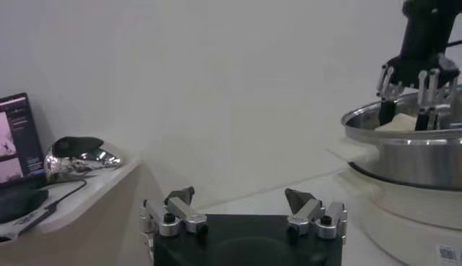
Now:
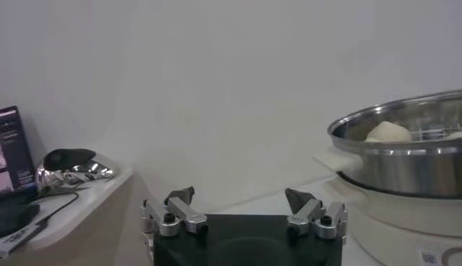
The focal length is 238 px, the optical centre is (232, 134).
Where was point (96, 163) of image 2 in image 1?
[104, 151]
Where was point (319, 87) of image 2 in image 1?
[330, 78]
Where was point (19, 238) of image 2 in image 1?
[29, 221]
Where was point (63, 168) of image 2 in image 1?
[71, 156]
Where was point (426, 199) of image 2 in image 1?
[447, 191]
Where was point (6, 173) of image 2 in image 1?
[16, 159]
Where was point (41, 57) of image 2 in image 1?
[50, 44]
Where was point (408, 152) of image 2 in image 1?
[427, 141]
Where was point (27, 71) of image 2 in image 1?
[36, 58]
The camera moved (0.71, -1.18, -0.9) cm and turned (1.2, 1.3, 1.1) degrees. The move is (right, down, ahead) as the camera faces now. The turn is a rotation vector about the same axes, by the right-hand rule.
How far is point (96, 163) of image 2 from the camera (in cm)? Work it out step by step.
In image 1: (104, 151)
Lens distortion: small
With the camera's turn undone = (104, 151) rotated by (-1.2, -1.3, -1.1) degrees = (97, 159)
Parallax in y = 159 - 163 = -4 px, too small to triangulate
Estimated depth ~ 64.2 cm
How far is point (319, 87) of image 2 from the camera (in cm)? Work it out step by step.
In image 1: (330, 78)
Lens distortion: small
With the camera's turn undone = (330, 78) rotated by (-1.2, -1.3, -1.1) degrees = (322, 82)
Parallax in y = 82 - 87 = -5 px, too small to triangulate
Estimated depth ~ 69.7 cm
